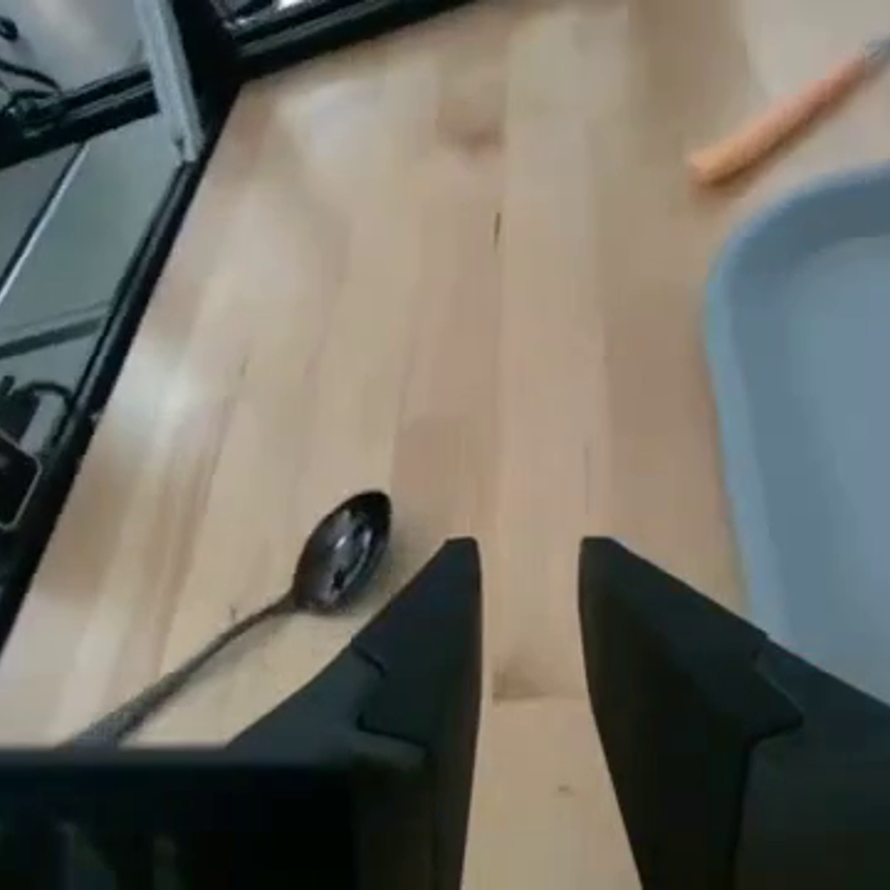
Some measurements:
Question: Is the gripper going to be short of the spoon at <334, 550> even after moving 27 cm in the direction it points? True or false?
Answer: False.

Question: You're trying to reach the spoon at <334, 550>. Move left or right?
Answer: Left.

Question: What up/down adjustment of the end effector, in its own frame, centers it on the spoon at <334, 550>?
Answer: 8.9 cm down.

